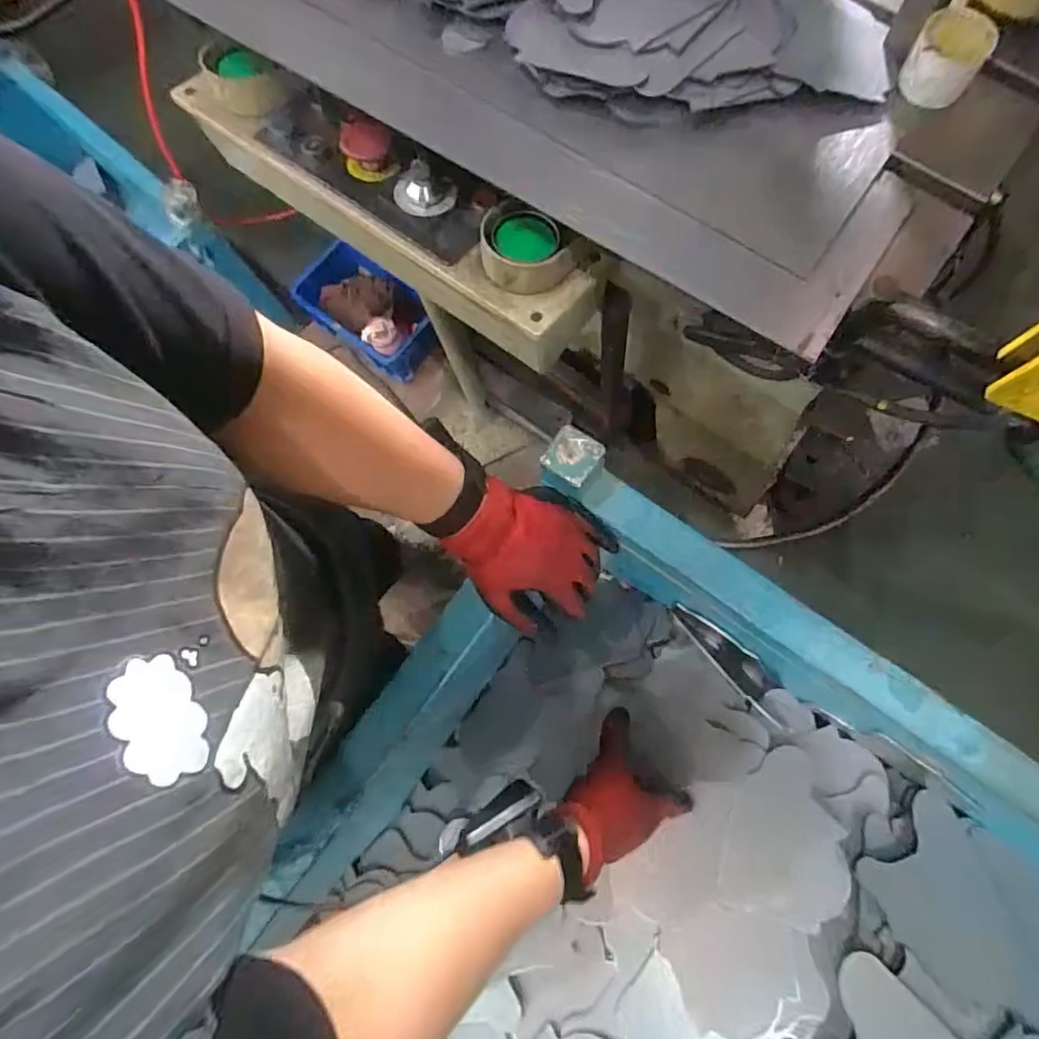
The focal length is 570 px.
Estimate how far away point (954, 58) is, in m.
0.524
